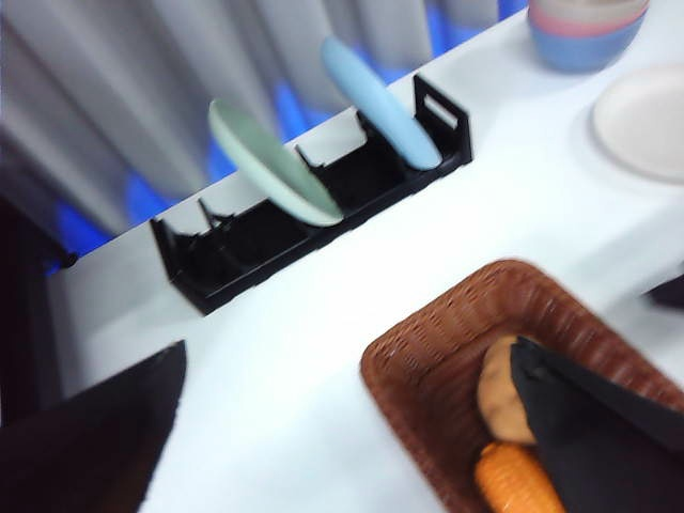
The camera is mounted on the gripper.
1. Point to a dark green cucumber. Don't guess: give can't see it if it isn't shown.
can't see it
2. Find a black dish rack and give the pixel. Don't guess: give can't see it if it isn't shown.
(309,230)
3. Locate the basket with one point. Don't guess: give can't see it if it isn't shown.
(417,362)
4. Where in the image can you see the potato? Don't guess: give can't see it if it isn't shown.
(500,390)
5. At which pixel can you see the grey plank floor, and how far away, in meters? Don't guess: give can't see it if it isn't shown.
can't see it
